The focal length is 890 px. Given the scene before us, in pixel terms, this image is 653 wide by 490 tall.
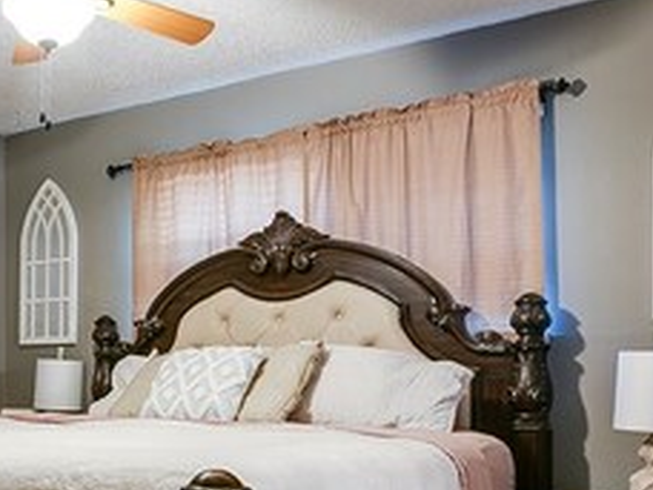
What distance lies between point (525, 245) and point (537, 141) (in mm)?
410

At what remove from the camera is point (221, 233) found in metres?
4.47

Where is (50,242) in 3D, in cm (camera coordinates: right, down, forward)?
(-159, -3, 496)

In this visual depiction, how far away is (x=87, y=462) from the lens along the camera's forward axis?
1.84 metres

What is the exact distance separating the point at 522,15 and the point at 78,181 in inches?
93.9

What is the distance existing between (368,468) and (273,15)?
2167 mm

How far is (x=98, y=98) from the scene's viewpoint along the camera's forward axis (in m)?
4.70

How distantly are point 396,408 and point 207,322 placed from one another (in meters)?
1.16

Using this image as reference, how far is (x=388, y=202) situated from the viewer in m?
4.15

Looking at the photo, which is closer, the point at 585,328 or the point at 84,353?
the point at 585,328

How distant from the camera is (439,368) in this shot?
3617 mm

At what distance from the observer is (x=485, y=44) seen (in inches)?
162

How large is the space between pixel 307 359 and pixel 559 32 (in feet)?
5.38

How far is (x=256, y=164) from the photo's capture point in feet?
14.6

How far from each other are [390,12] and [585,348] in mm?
1539

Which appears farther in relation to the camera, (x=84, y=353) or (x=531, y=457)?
(x=84, y=353)

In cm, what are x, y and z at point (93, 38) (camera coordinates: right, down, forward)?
(-103, -90, 389)

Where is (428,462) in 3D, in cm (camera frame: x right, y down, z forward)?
(27, 63, 262)

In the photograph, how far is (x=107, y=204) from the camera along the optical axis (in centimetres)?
486

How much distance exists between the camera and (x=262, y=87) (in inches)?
180
